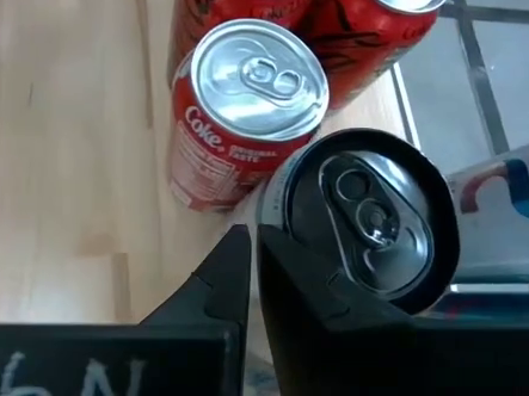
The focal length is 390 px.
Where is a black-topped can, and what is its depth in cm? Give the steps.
Position in the image: (357, 195)
Endpoints: (292, 156), (457, 261)
Size in pixels = sqrt((457 - 292)^2 + (261 - 156)^2) = 196 px
Actual size ≈ 6.4 cm
Depth = focal length * actual size / size in pixels = 390 * 6.4 / 196 = 12.7 cm
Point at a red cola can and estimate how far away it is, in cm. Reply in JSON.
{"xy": [251, 87], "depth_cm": 14.7}
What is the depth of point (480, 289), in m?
0.18
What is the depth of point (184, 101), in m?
0.15
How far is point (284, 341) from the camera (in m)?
0.08
